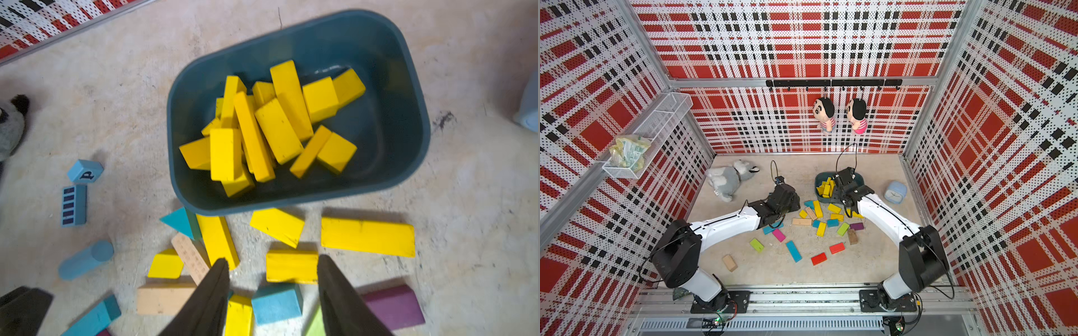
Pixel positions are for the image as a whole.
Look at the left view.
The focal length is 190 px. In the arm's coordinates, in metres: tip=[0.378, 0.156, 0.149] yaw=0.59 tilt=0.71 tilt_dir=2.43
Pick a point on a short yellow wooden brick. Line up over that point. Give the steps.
Short yellow wooden brick: pixel (290, 266)
Where the gripper would land: (295, 237)
Offset right in the picture: about -0.006 m
Offset up in the picture: about -0.029 m
Picture right, in the arm's axes = (cos(yaw), sin(yaw)) = (cos(0.59), sin(0.59)) = (0.831, 0.556)
Picture up, in the arm's axes = (-sin(yaw), cos(yaw)) = (-0.556, 0.831)
Move = offset right * picture right + offset up * picture up = -0.006 * (0.831, 0.556) + (-0.029) * (-0.556, 0.831) = (0.011, -0.027) m
New position = tip + move = (0.378, 0.156) + (0.011, -0.027) = (0.389, 0.129) m
Distance to move = sqrt(0.011^2 + (-0.027)^2) = 0.029 m
Lined up already (within 0.02 m)? 0.029 >= 0.02, so no
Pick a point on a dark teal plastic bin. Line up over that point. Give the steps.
Dark teal plastic bin: pixel (408, 87)
Where the gripper would land: (295, 237)
Offset right in the picture: about 0.108 m
Offset up in the picture: about 0.129 m
Picture right, in the arm's axes = (cos(yaw), sin(yaw)) = (cos(0.59), sin(0.59)) = (0.831, 0.556)
Picture up, in the arm's axes = (-sin(yaw), cos(yaw)) = (-0.556, 0.831)
Move = offset right * picture right + offset up * picture up = 0.108 * (0.831, 0.556) + 0.129 * (-0.556, 0.831) = (0.018, 0.167) m
New position = tip + move = (0.378, 0.156) + (0.018, 0.167) = (0.396, 0.323) m
Distance to move = sqrt(0.018^2 + 0.167^2) = 0.168 m
Lined up already (within 0.02 m)? 0.168 >= 0.02, so no
